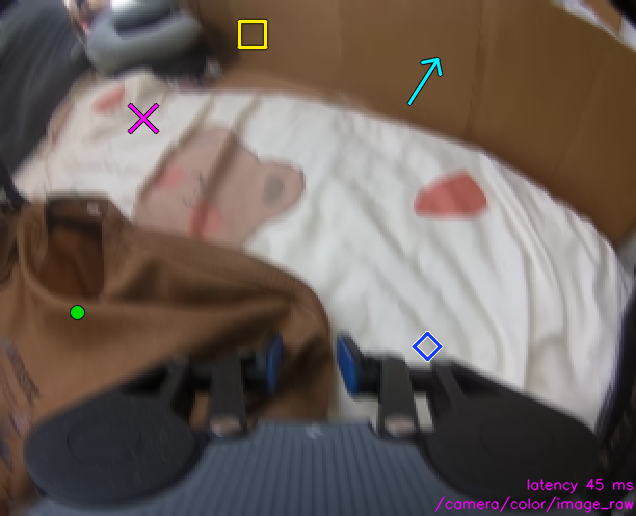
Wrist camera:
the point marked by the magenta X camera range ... 38.0 cm
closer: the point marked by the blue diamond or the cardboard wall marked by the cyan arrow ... the point marked by the blue diamond
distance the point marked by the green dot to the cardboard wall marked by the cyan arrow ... 40.0 cm
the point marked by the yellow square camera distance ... 43.1 cm
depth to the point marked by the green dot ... 14.1 cm
